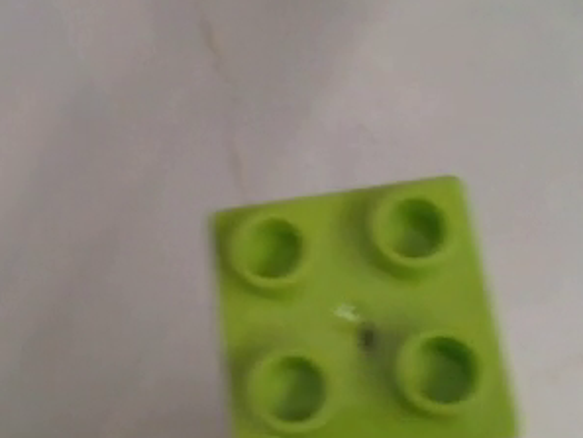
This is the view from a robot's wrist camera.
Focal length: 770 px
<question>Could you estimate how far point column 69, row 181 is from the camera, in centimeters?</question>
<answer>22.8 centimeters.</answer>
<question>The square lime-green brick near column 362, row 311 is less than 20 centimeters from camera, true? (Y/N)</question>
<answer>Y.</answer>
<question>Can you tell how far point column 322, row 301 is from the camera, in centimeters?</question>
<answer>9.7 centimeters.</answer>
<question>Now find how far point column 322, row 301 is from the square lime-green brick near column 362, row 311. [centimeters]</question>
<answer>0.5 centimeters.</answer>
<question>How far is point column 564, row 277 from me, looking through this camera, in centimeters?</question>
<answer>21.8 centimeters.</answer>
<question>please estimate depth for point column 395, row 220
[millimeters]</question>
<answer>97 millimeters.</answer>
